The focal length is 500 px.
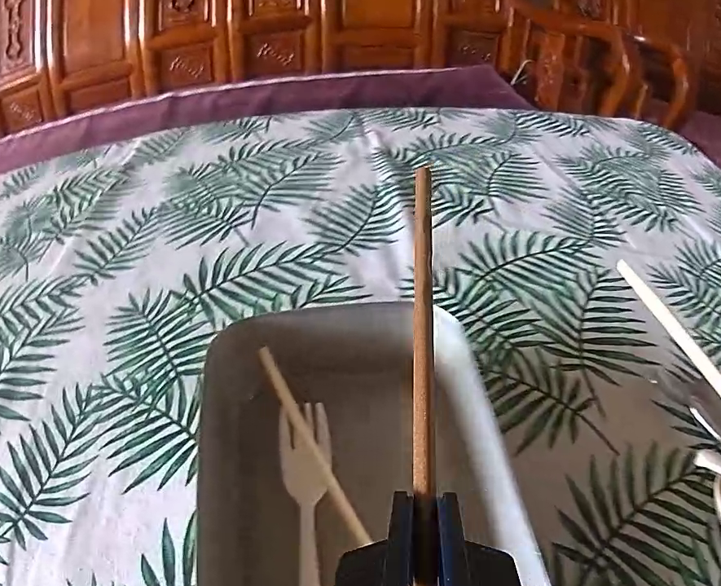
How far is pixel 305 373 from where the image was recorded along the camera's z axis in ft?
0.856

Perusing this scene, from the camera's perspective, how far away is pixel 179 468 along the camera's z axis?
237 mm

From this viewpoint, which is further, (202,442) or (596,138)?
(596,138)

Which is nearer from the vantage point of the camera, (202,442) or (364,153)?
(202,442)

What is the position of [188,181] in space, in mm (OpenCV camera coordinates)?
(-172, -115, 474)

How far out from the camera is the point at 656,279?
0.358 metres

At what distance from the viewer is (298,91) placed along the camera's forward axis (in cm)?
101.6

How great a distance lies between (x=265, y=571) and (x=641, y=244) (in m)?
0.395

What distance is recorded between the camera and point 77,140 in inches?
36.22

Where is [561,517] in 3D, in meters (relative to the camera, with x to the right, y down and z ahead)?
(0.097, 0.107, 0.212)

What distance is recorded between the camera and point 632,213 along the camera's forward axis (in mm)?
440

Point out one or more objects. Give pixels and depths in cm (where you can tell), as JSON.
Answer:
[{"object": "brown chopstick", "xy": [423, 351]}, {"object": "grey tray", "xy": [231, 449], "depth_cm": 22.2}]

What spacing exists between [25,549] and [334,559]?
6.71 inches

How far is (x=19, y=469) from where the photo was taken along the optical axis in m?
0.232

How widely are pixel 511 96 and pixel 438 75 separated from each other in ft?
0.628

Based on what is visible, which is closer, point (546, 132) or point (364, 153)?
point (364, 153)

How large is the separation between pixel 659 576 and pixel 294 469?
189 millimetres

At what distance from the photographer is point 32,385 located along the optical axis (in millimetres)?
282
